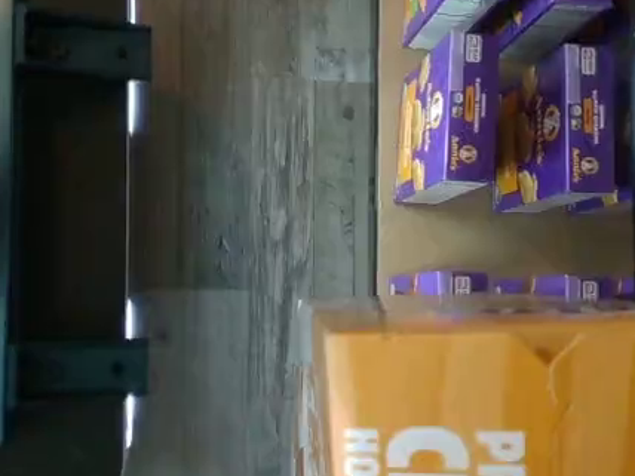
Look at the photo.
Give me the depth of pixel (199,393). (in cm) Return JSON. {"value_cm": 101.8}
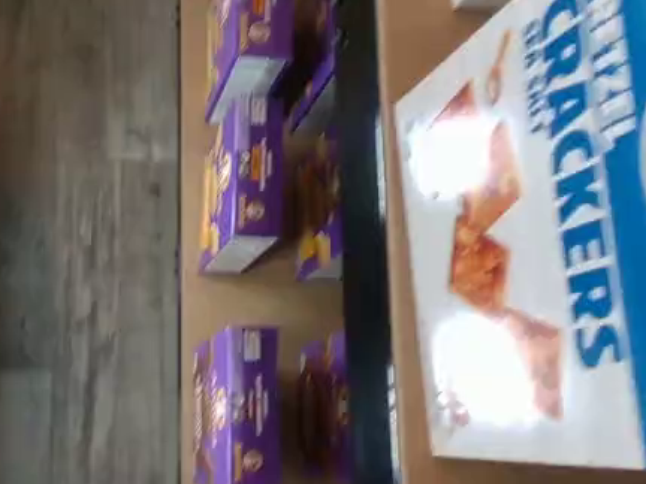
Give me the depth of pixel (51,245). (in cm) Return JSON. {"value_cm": 103.9}
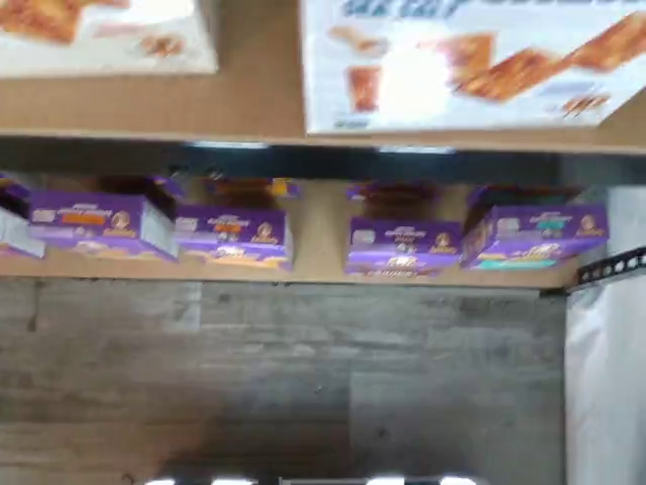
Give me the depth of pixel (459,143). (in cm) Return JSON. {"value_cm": 29.8}
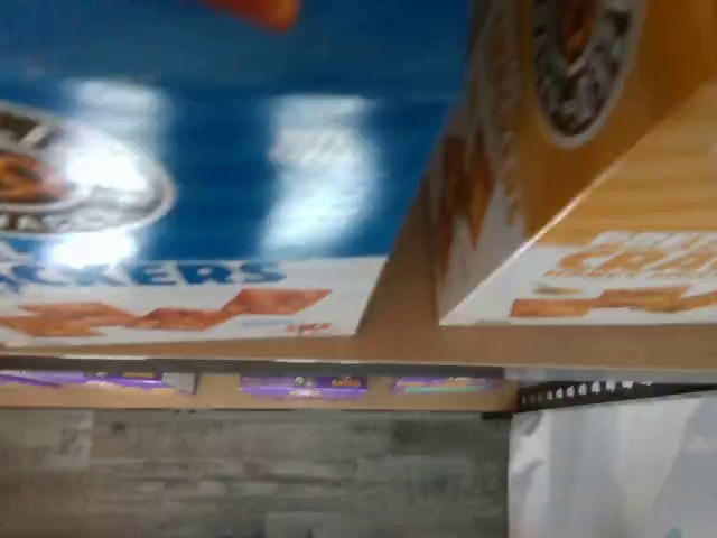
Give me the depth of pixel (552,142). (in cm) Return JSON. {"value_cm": 14.4}
